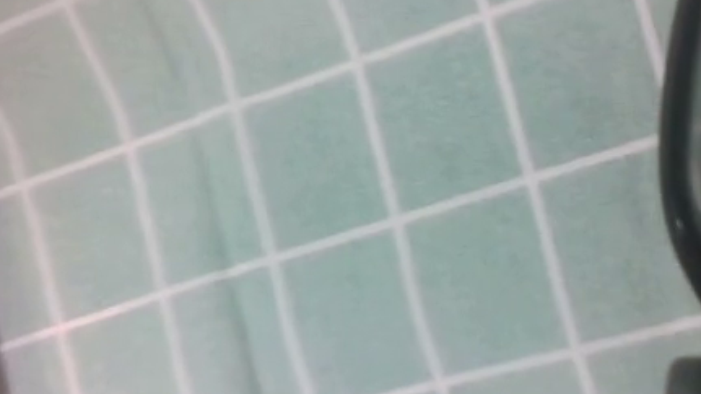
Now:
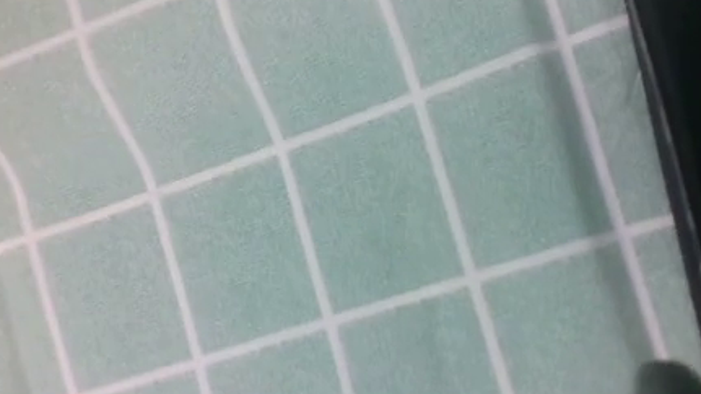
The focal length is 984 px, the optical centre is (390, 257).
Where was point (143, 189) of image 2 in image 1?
[348, 57]
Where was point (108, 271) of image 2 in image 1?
[310, 135]
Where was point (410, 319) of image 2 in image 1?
[613, 174]
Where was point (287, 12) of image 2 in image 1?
out of view
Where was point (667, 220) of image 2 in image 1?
out of view
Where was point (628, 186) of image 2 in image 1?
out of view
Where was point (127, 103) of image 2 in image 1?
out of view
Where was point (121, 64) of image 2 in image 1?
out of view
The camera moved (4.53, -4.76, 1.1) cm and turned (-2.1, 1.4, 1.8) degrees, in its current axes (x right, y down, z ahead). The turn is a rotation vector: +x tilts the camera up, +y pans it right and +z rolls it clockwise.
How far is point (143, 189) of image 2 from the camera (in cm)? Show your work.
Same point in image 1: (348, 57)
Lens distortion: small
Corrected for the turn = (348, 57) rotated by (2.1, -1.4, -1.8) degrees = (317, 21)
Parallax in x = 317 - 143 = 174 px
Pixels from centre = 317 - 390 = -73 px
Depth = (focal length × move right - pixels from centre × move ahead) / parallax = (984 × 4.53 - (-73) × 1.1) / 174 = (4457.52 - (-80.3)) / 174 = 4537.82 / 174 = 26.1 cm
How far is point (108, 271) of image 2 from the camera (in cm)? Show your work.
Same point in image 1: (310, 135)
Lens distortion: small
Corrected for the turn = (310, 135) rotated by (2.1, -1.4, -1.8) degrees = (281, 101)
Parallax in x = 281 - 108 = 173 px
Pixels from centre = 281 - 390 = -109 px
Depth = (focal length × move right - pixels from centre × move ahead) / parallax = (984 × 4.53 - (-109) × 1.1) / 173 = (4457.52 - (-119.9)) / 173 = 4577.42 / 173 = 26.5 cm
